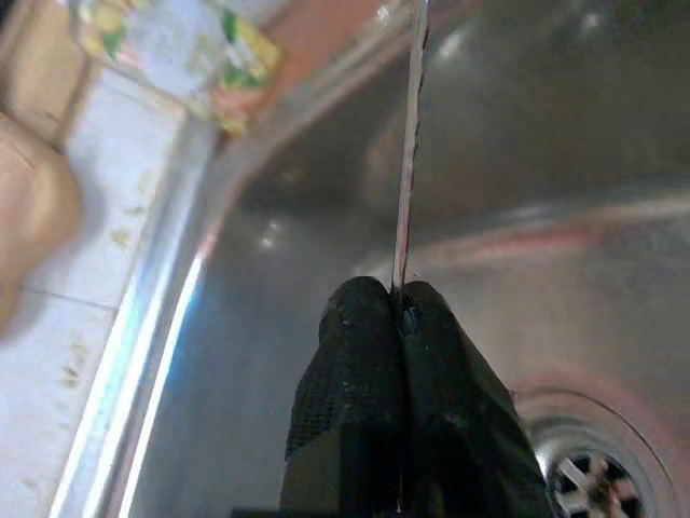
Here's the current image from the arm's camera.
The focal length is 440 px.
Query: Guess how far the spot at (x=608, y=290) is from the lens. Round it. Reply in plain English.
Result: Roughly 24 centimeters from the viewpoint.
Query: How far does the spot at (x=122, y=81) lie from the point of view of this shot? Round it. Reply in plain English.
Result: 39 centimeters from the camera.
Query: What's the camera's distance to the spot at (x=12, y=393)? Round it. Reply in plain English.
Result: Close to 33 centimeters.
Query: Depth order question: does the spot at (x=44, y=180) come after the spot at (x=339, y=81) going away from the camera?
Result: yes
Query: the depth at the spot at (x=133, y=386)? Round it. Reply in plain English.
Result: Roughly 33 centimeters from the viewpoint.
